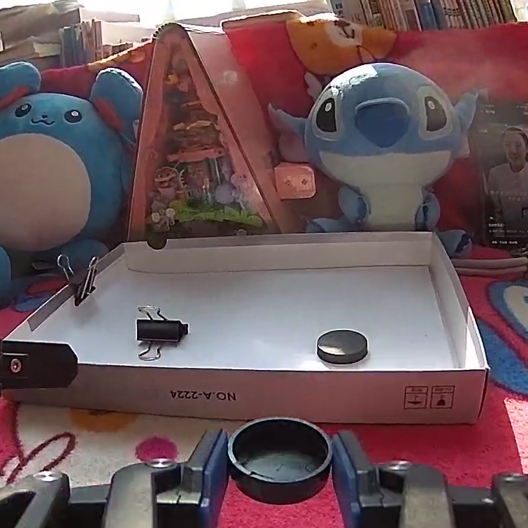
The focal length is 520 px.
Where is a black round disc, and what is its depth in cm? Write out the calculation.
Position in the image: (343, 347)
Endpoints: (316, 347), (367, 347)
Apparent size = 367 - 316 = 51 px
Physical size: about 3.3 cm
Depth = focal length * physical size / apparent size = 520 * 3.3 / 51 = 33.6 cm
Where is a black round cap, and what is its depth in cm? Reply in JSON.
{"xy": [280, 459], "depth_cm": 13.0}
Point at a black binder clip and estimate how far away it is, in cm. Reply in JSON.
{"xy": [161, 332], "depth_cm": 36.5}
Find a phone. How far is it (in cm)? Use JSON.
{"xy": [516, 171], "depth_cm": 49.4}
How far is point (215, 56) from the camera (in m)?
0.468
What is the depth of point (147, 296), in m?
0.448
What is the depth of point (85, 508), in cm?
8.4
